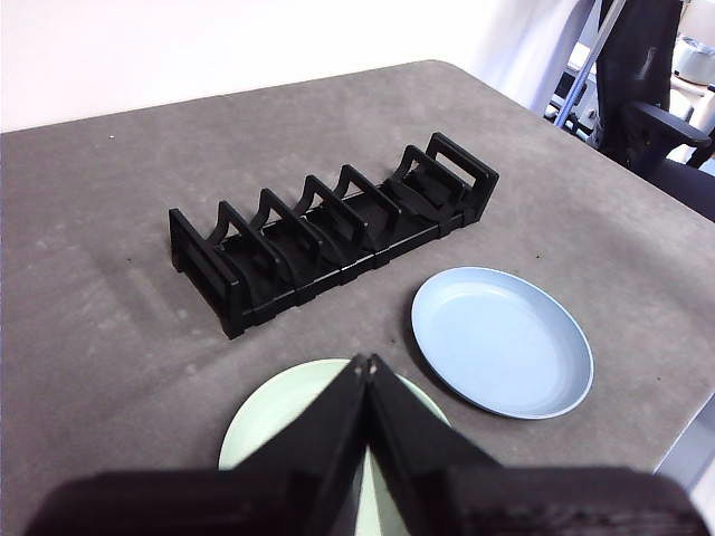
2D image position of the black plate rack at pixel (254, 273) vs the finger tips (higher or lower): Higher.
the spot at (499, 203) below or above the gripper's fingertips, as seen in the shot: Above.
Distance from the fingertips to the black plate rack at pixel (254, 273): 40.9 centimetres.
